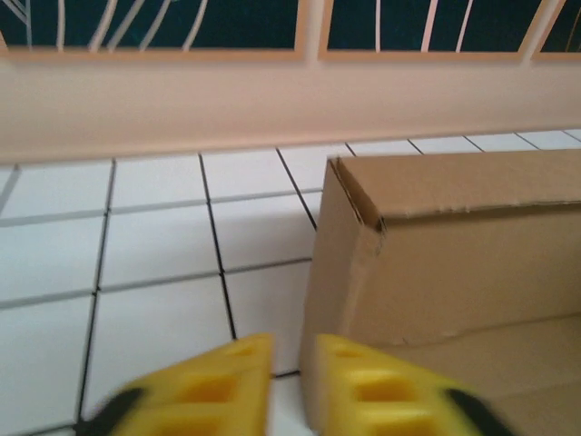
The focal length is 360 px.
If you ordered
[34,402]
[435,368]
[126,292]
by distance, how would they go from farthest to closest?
[126,292] > [435,368] > [34,402]

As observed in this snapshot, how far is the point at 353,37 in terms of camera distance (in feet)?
1.478

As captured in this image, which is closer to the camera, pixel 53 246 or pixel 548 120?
pixel 53 246

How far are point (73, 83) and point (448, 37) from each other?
18.84 inches

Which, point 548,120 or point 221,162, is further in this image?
point 548,120

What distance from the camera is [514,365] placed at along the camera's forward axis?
260 millimetres

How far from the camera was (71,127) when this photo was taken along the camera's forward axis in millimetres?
426

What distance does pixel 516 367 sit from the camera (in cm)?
25.9

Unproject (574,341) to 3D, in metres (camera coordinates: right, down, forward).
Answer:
(0.226, 0.096, 0.281)

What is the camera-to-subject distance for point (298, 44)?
43.9 centimetres

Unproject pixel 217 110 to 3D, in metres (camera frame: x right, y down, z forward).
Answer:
(-0.092, -0.141, 0.462)

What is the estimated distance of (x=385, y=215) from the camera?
12.7cm

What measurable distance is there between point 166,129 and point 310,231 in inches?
9.48

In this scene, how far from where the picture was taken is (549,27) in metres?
0.518

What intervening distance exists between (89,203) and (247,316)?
0.212m

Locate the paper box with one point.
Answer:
(473, 244)

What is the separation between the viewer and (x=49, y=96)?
40.0 cm

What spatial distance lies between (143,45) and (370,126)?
322 millimetres
